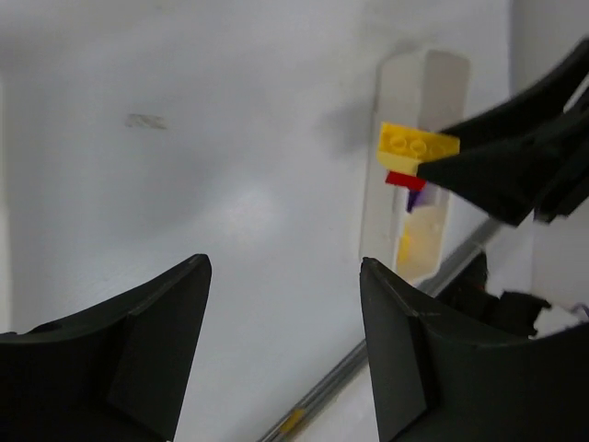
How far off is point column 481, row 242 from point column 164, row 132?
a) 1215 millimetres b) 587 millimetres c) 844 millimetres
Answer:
b
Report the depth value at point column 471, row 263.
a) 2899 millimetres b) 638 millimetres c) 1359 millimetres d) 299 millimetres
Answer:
b
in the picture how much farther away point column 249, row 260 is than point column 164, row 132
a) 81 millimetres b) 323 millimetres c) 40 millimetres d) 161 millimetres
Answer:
a
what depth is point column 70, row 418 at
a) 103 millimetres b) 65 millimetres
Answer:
b
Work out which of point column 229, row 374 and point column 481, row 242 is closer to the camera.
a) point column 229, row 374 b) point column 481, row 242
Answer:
a
